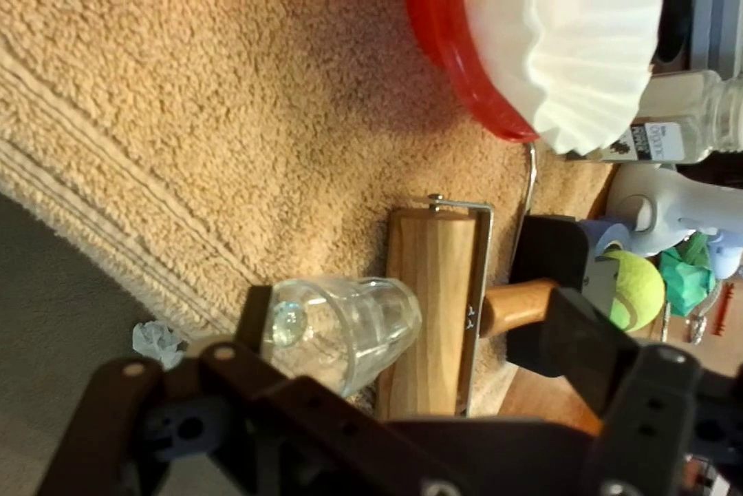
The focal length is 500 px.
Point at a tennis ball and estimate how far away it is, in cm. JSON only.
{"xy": [639, 298], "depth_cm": 36.6}
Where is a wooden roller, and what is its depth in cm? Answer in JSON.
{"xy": [431, 235], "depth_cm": 22.5}
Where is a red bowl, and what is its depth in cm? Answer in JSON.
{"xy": [443, 42], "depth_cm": 19.1}
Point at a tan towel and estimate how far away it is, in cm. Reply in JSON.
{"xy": [214, 133], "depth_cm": 18.5}
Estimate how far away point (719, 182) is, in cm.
44.9
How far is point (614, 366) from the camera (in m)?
0.125
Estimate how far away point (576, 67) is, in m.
0.256
